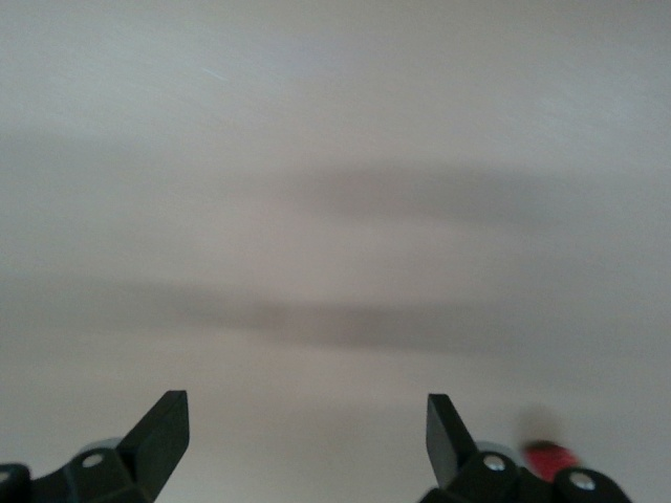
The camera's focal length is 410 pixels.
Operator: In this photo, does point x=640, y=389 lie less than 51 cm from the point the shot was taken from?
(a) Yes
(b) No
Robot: a
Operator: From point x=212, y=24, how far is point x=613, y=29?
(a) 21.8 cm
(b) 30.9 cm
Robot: a
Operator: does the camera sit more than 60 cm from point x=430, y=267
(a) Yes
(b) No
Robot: b
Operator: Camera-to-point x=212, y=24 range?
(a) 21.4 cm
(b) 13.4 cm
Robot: a
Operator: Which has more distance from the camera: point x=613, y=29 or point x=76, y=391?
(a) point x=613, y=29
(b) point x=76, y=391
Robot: b
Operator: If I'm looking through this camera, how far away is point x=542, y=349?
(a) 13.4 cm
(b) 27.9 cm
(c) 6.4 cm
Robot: b
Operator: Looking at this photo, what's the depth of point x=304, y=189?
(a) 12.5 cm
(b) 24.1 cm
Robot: b
